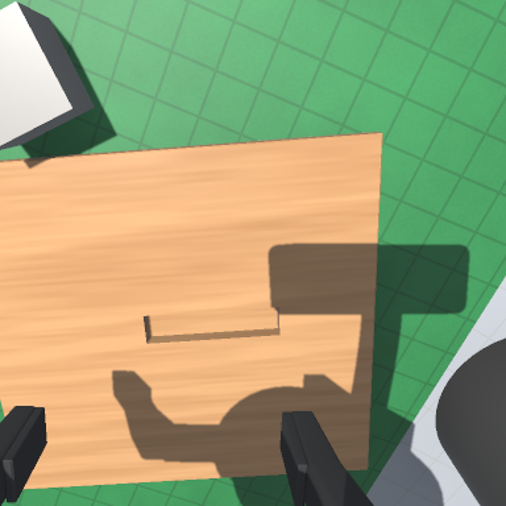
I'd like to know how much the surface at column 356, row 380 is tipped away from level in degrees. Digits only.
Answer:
0
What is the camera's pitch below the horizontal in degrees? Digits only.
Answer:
73
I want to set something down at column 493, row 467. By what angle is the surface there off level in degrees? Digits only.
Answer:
90
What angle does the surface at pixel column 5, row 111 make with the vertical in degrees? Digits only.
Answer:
90
